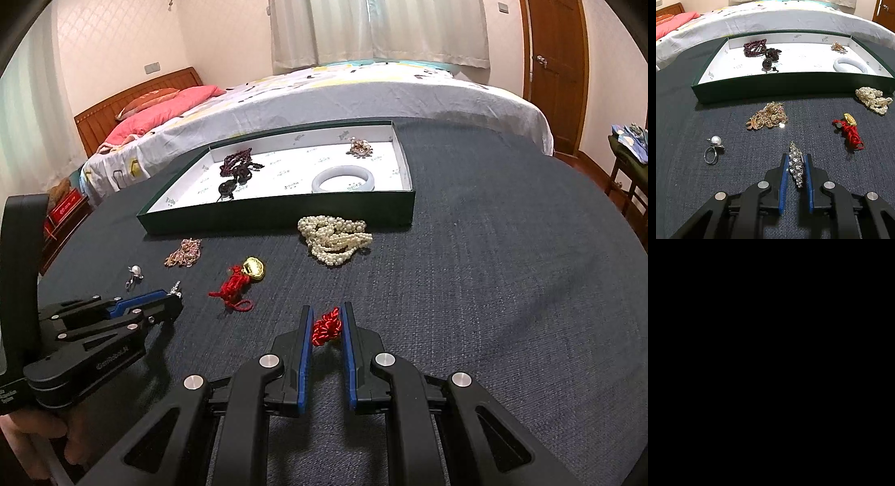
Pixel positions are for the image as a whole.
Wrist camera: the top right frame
Looking through the camera, the bed at (x=774, y=19) is about 436 millimetres away.
Relative to the camera, the spot at (x=869, y=120) sits at a depth of 150 millimetres.
Between the brooch at (x=839, y=46) and the green tray at (x=795, y=87), the lens is nearest to the green tray.
From the camera's viewpoint, the farther of the spot at (x=759, y=16) and the gold ingot at (x=850, y=119) is the spot at (x=759, y=16).
The scene depth at the spot at (x=684, y=89) is 220 millimetres.
The spot at (x=684, y=89) lies at a distance from the gold ingot at (x=850, y=119) of about 277 millimetres.
Measured from the camera, the spot at (x=830, y=90) is 179 millimetres away.
